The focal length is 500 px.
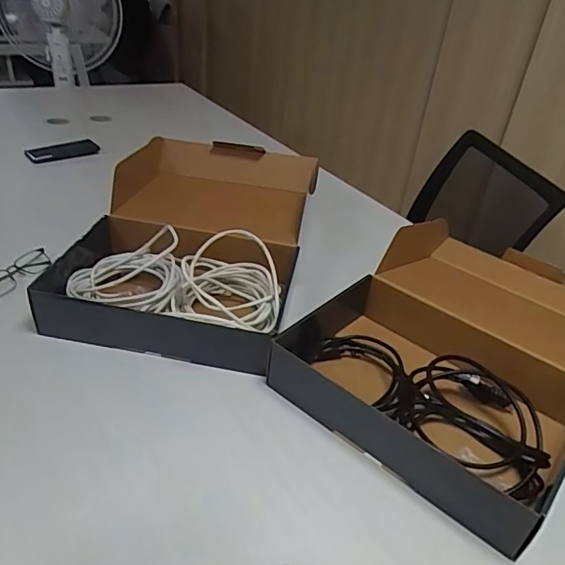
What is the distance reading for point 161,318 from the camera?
651 millimetres

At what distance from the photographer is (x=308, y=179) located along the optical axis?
40.55 inches

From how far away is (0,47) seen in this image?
2.333m

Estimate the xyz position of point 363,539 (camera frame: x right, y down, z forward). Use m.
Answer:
(0.084, 0.264, 0.511)

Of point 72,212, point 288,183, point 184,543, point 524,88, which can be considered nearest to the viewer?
point 184,543

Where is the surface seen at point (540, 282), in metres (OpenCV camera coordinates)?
(0.464, -0.001, 0.894)

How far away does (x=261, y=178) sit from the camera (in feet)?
3.528

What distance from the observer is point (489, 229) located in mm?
1940

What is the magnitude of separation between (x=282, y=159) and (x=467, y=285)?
0.460 metres

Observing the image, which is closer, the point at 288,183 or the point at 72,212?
the point at 288,183

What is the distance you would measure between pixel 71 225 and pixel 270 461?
88.7cm

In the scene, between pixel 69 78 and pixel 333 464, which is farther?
pixel 69 78

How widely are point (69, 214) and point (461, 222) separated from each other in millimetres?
1451

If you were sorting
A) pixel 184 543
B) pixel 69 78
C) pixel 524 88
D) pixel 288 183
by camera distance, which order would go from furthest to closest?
pixel 69 78, pixel 524 88, pixel 288 183, pixel 184 543

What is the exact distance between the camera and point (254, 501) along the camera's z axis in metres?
0.528

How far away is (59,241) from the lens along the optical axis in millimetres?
1209

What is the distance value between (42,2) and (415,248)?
156.1cm

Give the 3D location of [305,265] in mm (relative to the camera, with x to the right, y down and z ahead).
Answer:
(44, -32, 958)

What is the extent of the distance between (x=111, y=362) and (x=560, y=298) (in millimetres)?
738

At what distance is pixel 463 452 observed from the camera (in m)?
0.599

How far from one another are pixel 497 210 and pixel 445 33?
0.939 meters

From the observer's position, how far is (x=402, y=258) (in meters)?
0.850

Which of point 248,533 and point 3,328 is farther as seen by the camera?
point 3,328
